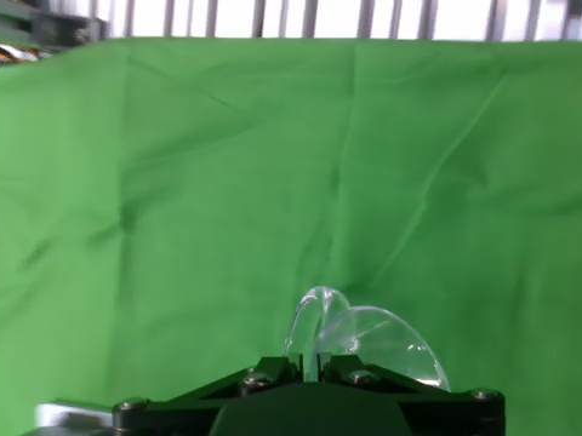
From where the picture was taken, the spot at pixel (130,28) is about 44 cm away.
In the comparison between the spot at pixel (501,367) and the spot at pixel (16,28), the closer to the camera is the spot at pixel (501,367).
As far as I can tell, the spot at pixel (285,89) is 37 cm from the camera.
Of the spot at pixel (568,177) and the spot at pixel (346,191), the lower depth value goes to the spot at pixel (568,177).
The distance from the spot at pixel (130,28) to the spot at pixel (501,367) is 36 cm.
Measured from the camera, the spot at pixel (68,223) is 48 cm away.
